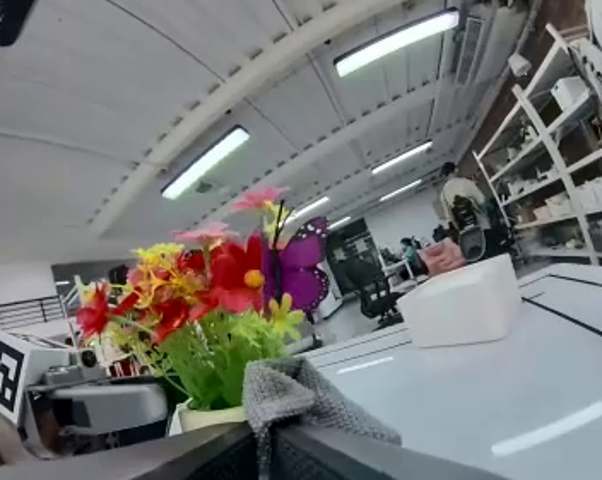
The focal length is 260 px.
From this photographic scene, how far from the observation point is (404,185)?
5757mm

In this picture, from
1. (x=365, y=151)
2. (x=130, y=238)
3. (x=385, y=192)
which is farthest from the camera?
(x=385, y=192)

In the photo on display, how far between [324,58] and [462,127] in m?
4.12

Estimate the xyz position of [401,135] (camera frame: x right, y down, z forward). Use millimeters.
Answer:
(1941, -2052, 4960)

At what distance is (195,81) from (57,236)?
2.85m

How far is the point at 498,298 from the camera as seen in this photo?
24.2 centimetres

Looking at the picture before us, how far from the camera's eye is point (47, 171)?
189.8 cm

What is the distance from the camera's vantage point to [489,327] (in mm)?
244

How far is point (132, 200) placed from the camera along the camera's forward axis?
2.87 m

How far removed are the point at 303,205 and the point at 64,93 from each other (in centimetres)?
460.3

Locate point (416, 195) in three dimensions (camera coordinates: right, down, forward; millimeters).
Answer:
(2551, -1033, 5701)

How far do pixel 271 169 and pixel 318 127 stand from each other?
1070 mm

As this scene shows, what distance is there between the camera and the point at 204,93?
228.5 centimetres

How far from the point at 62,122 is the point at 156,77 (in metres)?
0.88

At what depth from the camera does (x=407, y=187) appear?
225.89 inches

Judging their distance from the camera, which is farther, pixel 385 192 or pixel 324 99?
pixel 385 192

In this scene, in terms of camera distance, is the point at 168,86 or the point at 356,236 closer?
the point at 168,86

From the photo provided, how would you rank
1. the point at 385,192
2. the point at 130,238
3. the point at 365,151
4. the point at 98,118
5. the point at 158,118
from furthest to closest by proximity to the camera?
1. the point at 385,192
2. the point at 365,151
3. the point at 130,238
4. the point at 158,118
5. the point at 98,118

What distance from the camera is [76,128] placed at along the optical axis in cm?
177.2

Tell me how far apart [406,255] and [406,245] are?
22.8 cm

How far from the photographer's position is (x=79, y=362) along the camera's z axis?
17.2 centimetres

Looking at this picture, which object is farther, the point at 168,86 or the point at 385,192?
the point at 385,192

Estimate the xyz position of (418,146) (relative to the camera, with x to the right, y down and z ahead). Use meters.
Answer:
(2.194, -1.803, 4.770)
